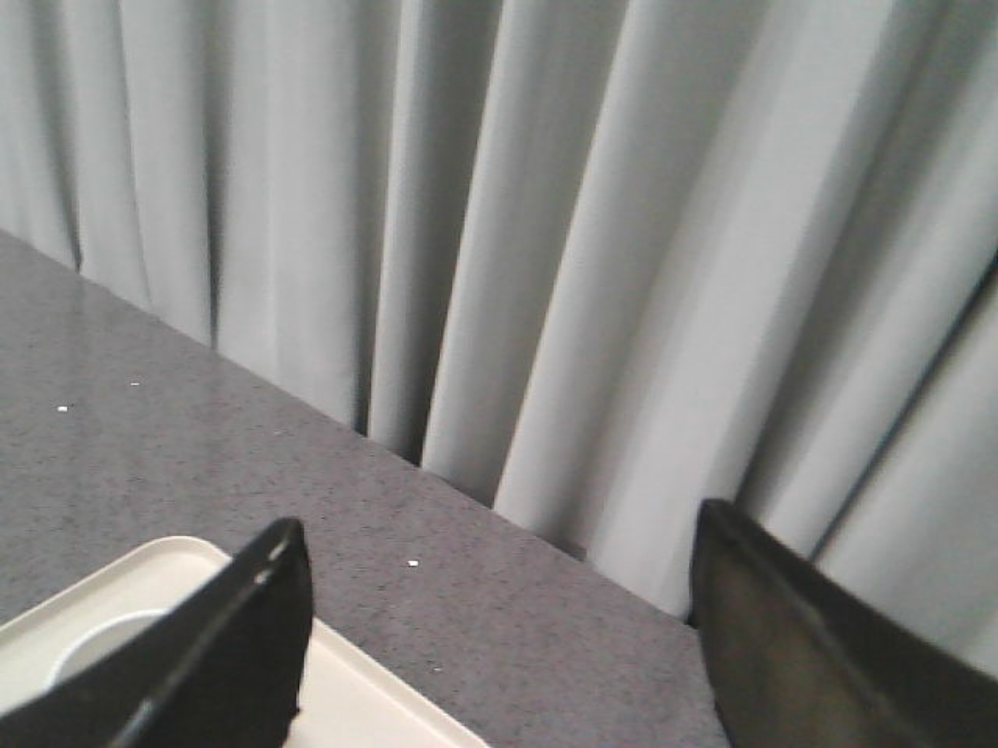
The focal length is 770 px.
can u tell if the plate near (362, 706) is left or right of gripper
Reply in plain English.
=> Aligning the TCP with the plate near (362, 706) requires a shift to the left.
How far does the hand need to go straight ahead to be even with the plate near (362, 706)? Reply in plain English.
=> Only counting the approach direction, the plate near (362, 706) is forward of the fingertip plane by 11.1 inches.
